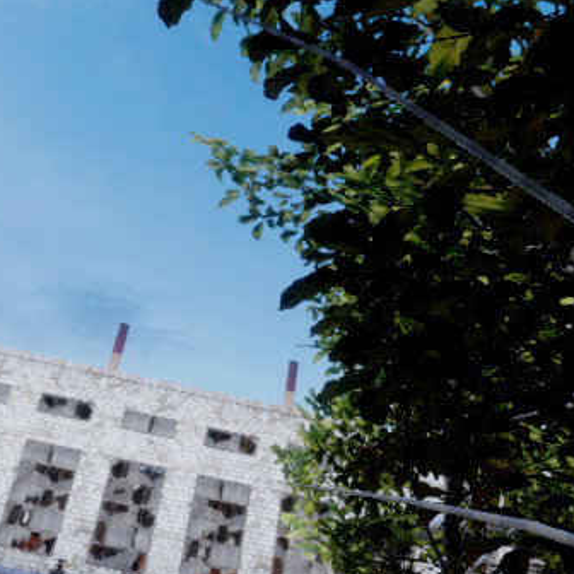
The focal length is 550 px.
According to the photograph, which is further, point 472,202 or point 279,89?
point 472,202

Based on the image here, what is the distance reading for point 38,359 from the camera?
1101 inches

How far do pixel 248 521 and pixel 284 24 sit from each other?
94.6 feet

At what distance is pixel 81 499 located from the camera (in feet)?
84.9

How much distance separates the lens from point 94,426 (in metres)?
27.5

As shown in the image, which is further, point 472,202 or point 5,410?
point 5,410

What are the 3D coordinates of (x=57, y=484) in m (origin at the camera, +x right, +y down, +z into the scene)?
(-18.50, 15.80, 41.02)

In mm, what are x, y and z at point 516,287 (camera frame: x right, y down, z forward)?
(1014, 13, 2626)

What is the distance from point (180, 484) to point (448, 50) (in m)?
28.2

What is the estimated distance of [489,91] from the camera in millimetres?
3472

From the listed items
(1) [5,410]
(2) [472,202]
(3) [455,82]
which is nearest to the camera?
(3) [455,82]

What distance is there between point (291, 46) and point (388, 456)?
1.90 m

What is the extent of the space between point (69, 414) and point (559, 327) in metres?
41.4

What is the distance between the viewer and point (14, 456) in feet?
85.0

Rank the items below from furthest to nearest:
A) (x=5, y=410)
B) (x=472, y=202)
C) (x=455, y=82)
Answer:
(x=5, y=410) → (x=472, y=202) → (x=455, y=82)

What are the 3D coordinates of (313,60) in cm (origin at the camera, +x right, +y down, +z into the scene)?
(12, -122, 305)

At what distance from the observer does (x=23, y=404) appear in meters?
27.1

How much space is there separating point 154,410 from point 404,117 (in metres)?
28.5

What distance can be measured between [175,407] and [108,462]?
4448mm

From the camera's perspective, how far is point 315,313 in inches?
297

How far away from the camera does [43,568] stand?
954 inches

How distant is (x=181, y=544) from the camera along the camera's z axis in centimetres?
2618
